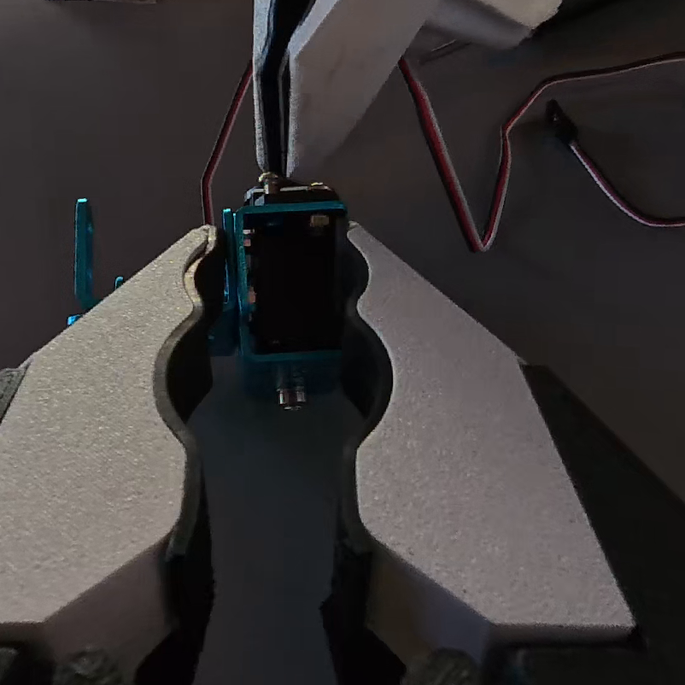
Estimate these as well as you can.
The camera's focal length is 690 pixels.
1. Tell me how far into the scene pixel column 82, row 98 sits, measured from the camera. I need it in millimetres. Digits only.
258
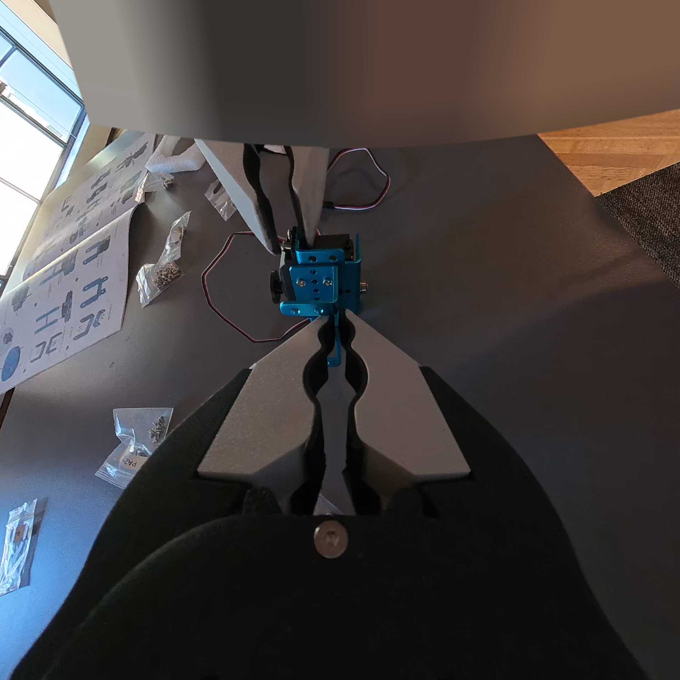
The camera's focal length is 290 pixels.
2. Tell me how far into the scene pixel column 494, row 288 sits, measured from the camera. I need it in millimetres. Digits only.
154
